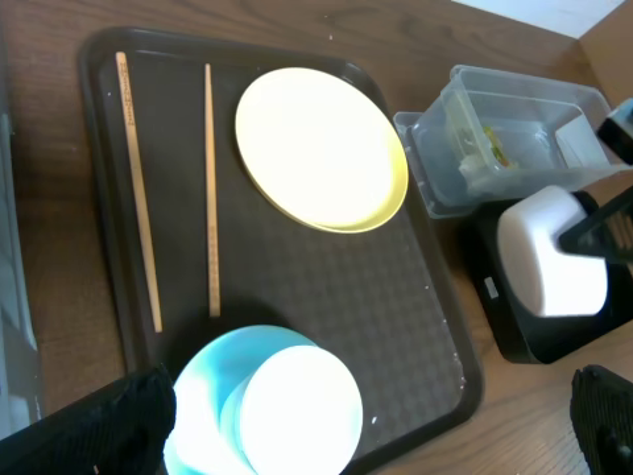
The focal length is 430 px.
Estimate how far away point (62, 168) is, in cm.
30.8
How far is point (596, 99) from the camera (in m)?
0.621
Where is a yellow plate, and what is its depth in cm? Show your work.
Pixel: (318, 139)
Edge pixels: (252, 83), (389, 219)
Apparent size = sqrt((389 - 252)^2 + (219 - 83)^2) = 193 px
Actual size ≈ 18.5 cm
Distance = focal length * actual size / apparent size = 430 * 18.5 / 193 = 41.2 cm
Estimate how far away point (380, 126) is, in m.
0.474
